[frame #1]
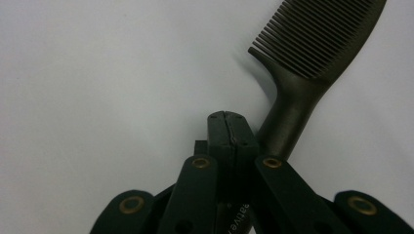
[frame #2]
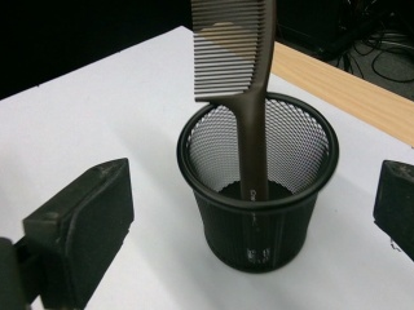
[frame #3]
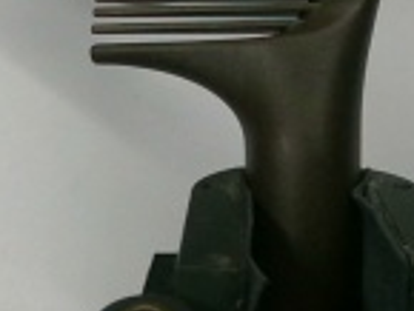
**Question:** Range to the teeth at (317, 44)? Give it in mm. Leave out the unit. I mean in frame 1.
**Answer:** 109

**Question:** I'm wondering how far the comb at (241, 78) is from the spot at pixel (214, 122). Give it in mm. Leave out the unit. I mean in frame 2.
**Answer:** 81

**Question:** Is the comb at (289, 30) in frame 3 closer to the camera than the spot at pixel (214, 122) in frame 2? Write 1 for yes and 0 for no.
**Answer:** 1

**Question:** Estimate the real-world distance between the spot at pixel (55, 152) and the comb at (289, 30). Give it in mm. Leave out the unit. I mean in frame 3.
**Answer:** 144

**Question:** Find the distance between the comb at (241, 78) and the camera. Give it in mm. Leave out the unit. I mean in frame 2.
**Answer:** 106

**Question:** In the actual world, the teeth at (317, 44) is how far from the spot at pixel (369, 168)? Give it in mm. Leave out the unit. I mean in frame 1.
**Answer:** 74

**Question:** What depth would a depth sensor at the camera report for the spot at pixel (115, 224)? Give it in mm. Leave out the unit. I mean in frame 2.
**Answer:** 82

